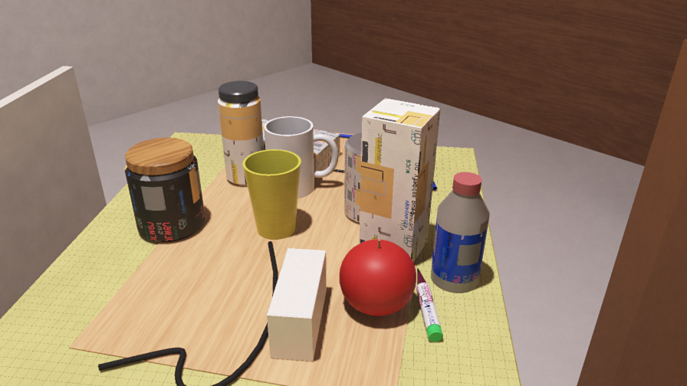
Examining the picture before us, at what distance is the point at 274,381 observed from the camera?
1.737 feet

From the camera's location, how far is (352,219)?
30.23 inches

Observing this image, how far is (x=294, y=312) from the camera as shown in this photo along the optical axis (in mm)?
528

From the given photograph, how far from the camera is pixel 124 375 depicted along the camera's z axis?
53.7 cm

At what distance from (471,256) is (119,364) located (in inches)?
14.99

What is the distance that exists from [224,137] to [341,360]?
0.405 meters

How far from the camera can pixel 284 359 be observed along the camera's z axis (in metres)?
0.553

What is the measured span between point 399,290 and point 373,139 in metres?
0.169

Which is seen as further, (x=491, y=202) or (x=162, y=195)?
(x=491, y=202)

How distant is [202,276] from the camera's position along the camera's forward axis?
2.182 feet

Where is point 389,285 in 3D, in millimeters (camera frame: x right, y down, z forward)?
(46, 93, 565)

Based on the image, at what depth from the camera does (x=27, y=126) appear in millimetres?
895

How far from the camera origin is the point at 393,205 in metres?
0.651

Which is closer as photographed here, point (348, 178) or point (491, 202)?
point (348, 178)

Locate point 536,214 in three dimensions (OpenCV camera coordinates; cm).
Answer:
(83.5, 9.1, 241.9)

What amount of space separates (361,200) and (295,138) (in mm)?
163

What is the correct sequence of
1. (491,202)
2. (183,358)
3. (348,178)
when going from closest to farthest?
1. (183,358)
2. (348,178)
3. (491,202)

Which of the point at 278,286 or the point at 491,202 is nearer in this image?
the point at 278,286

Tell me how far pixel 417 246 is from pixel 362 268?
0.456ft

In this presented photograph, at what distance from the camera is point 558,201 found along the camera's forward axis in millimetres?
2516

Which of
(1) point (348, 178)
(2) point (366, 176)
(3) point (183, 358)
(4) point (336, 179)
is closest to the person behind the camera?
(3) point (183, 358)

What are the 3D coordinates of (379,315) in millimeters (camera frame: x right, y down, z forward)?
(37, 128, 587)

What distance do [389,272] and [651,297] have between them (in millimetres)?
586
